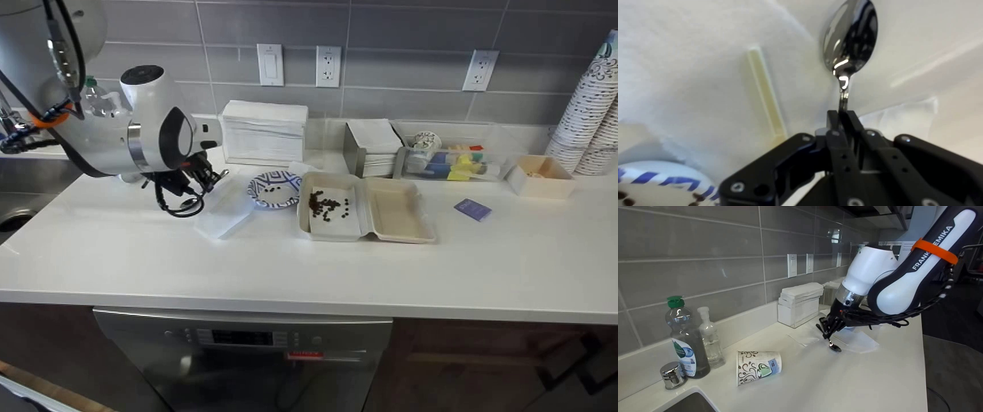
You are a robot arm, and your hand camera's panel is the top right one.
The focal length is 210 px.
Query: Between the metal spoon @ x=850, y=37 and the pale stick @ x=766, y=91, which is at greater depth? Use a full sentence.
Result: Looking at the metal spoon @ x=850, y=37 and the pale stick @ x=766, y=91, the one further back is the pale stick.
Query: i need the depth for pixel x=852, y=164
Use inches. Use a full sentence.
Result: Pixel x=852, y=164 is at a depth of 3.6 inches.
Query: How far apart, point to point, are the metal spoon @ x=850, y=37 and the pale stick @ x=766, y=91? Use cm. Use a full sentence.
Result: As the crow flies, the metal spoon @ x=850, y=37 to the pale stick @ x=766, y=91 is 7.2 centimetres.
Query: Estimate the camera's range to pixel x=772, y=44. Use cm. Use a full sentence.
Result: Pixel x=772, y=44 sits 13.8 centimetres from the camera.
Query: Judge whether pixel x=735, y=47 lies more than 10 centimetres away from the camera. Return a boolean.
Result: True
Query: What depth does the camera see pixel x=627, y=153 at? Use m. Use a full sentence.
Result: Pixel x=627, y=153 sits 0.176 metres from the camera.
